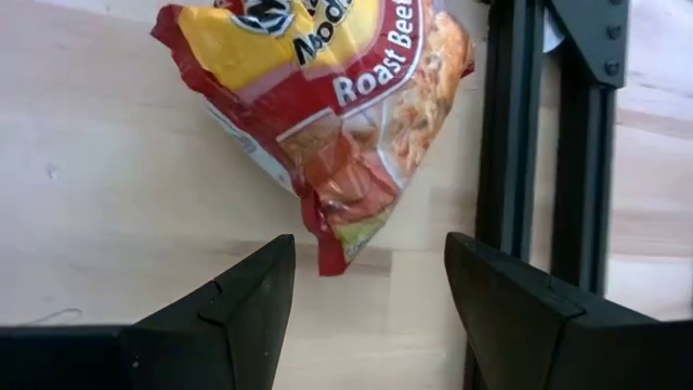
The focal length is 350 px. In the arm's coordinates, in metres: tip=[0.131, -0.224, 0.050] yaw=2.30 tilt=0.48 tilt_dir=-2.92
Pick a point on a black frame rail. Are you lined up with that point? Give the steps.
Black frame rail: pixel (509, 163)
Where the gripper would land: (354, 244)
Gap right in the image ≈ 0.088 m
Gap up in the image ≈ 0.038 m
Image right, in the arm's axes = (cos(yaw), sin(yaw)) = (cos(2.30), sin(2.30)) = (-0.666, 0.746)
Image up, in the arm's axes = (-sin(yaw), cos(yaw)) = (-0.746, -0.666)
Move = gap right × image right + gap up × image up = 0.088 × (-0.666, 0.746) + 0.038 × (-0.746, -0.666) = (-0.087, 0.040) m
Goal = tip + move = (0.131, -0.224) + (-0.087, 0.040) = (0.044, -0.184) m
Distance to move = √((-0.087)² + 0.040²) = 0.096 m
Lined up (within 0.02 m)? 0.096 ≥ 0.02, so no
